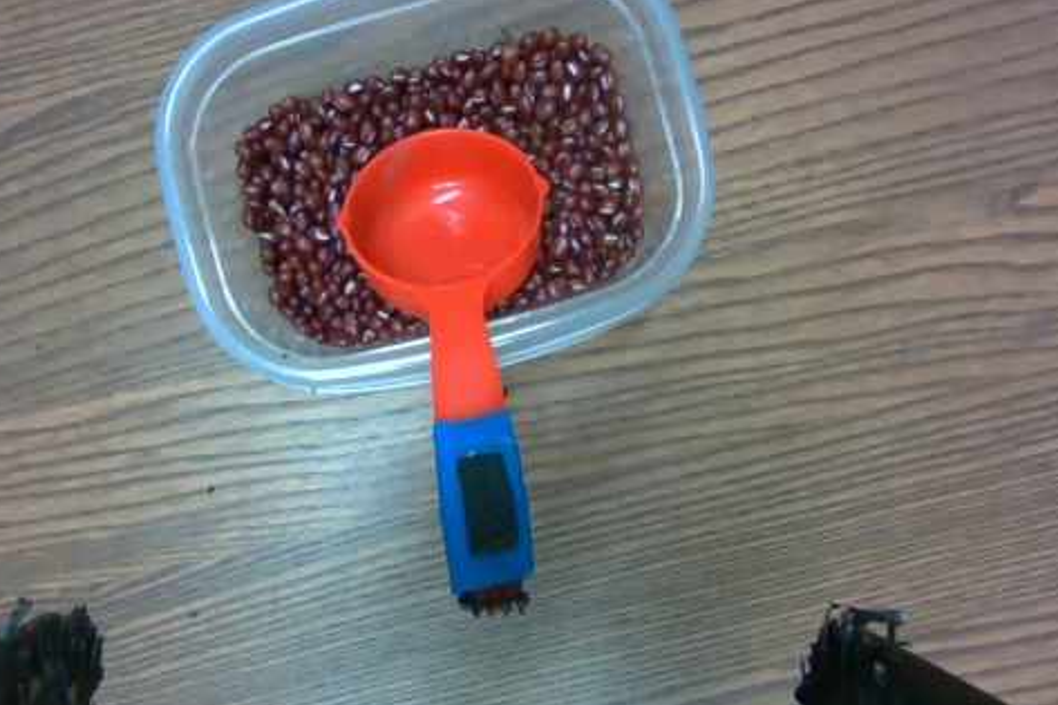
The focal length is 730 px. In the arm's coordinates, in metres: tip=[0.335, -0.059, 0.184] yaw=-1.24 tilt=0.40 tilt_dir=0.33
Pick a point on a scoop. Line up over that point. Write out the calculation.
Scoop: pixel (444, 211)
Spot straight below the gripper: (460, 510)
Offset right in the picture ~ -0.007 m
Offset up in the picture ~ 0.091 m
Picture right, in the arm's axes = (cos(yaw), sin(yaw)) = (cos(-1.24), sin(-1.24)) = (0.325, -0.946)
Picture up, in the arm's axes = (-sin(yaw), cos(yaw)) = (0.946, 0.325)
Move = offset right * picture right + offset up * picture up = -0.007 * (0.325, -0.946) + 0.091 * (0.946, 0.325) = (0.084, 0.036) m
Target = tip + move = (0.335, -0.059) + (0.084, 0.036) = (0.419, -0.023) m
Length of the move = sqrt(0.084**2 + 0.036**2) = 0.091 m
Lined up to begin with (within 0.02 m)? 0.091 >= 0.02, so no
